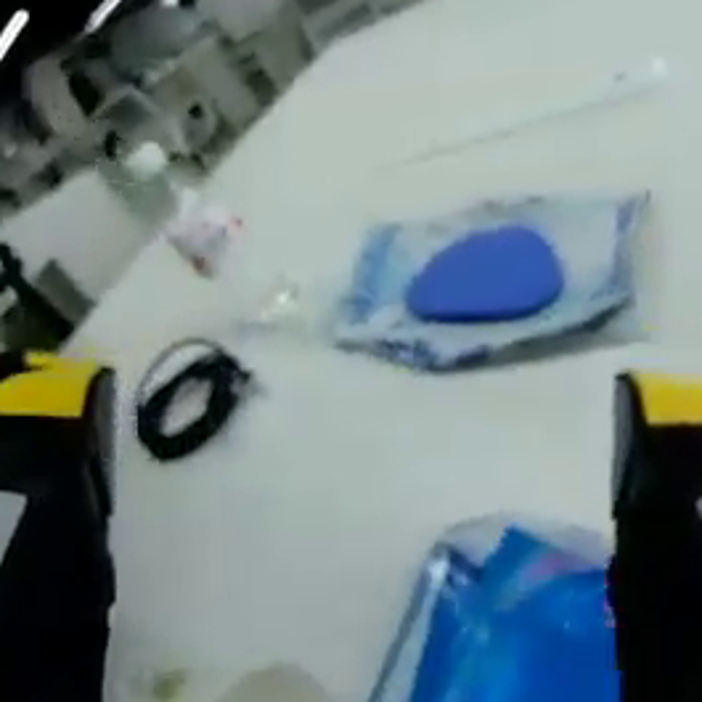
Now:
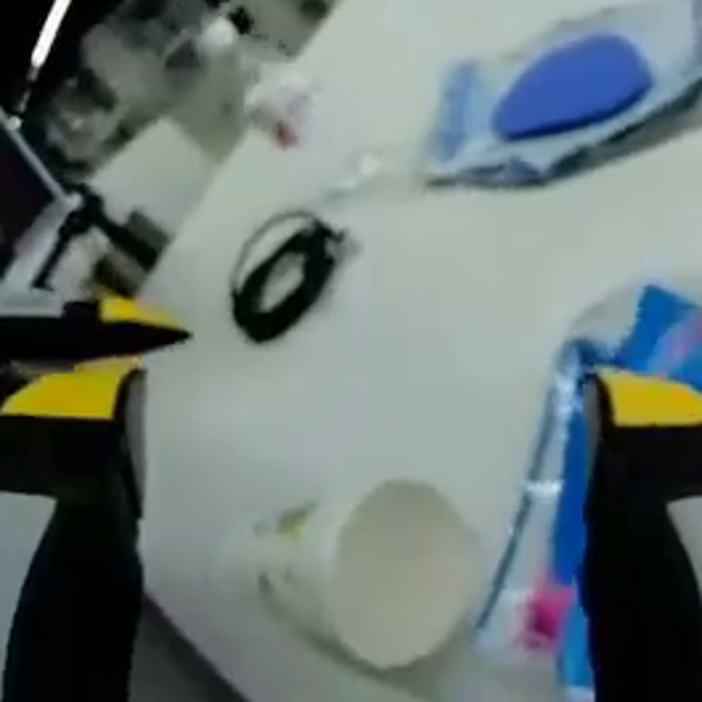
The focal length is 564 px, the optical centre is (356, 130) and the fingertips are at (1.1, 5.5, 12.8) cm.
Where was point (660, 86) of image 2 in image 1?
[572, 300]
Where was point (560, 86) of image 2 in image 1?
[474, 274]
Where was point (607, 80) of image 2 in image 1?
[521, 280]
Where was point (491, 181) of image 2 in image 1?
[395, 357]
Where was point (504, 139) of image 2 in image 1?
[413, 317]
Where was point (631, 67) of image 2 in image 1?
[547, 270]
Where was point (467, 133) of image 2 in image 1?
[379, 301]
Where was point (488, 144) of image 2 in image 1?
[397, 318]
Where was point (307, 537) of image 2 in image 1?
out of view
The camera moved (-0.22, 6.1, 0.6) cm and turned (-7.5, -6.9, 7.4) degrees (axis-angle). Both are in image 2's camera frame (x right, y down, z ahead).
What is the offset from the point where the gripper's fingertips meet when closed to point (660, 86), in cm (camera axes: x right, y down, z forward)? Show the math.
Same point in image 1: (572, 300)
Lens distortion: too large to triangulate
Depth by eye ≈ 27.2 cm
Right of the camera ≈ 16.4 cm
Down from the camera ≈ -2.4 cm
Offset = (right, down, depth) − fingertips = (16.4, -2.4, 27.2) − (1.1, 5.5, 12.8) = (15.3, -7.9, 14.4) cm
Would closing now pinch that exact spot? no
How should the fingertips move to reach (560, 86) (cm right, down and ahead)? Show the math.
Same point in image 1: (474, 274)
Lens distortion: too large to triangulate
Depth by eye ≈ 33.5 cm
Right of the camera ≈ 12.7 cm
Down from the camera ≈ -2.8 cm
Offset = (right, down, depth) − fingertips = (12.7, -2.8, 33.5) − (1.1, 5.5, 12.8) = (11.6, -8.3, 20.7) cm
Would closing now pinch that exact spot? no
